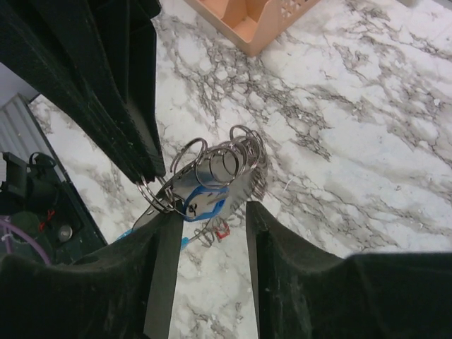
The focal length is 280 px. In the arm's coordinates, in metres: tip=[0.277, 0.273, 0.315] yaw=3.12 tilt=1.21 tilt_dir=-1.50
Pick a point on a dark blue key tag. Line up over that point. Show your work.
Dark blue key tag: pixel (201, 206)
Spot straight below the gripper: (214, 204)
Error right in the picture ≈ -0.006 m
Error up in the picture ≈ -0.002 m
Picture right, in the arm's axes = (cos(yaw), sin(yaw)) = (cos(3.12), sin(3.12)) = (-1.000, 0.022)
Picture up, in the arm's axes = (-sin(yaw), cos(yaw)) = (-0.022, -1.000)
Move = error right × picture right + error up × picture up = -0.006 × (-1.000, 0.022) + (-0.002) × (-0.022, -1.000) = (0.006, 0.002) m
Goal = tip + move = (0.277, 0.273) + (0.006, 0.002) = (0.283, 0.275) m
Length of the move = √(0.006² + 0.002²) = 0.006 m
Lined up already (within 0.02 m)? 0.006 < 0.02, so yes
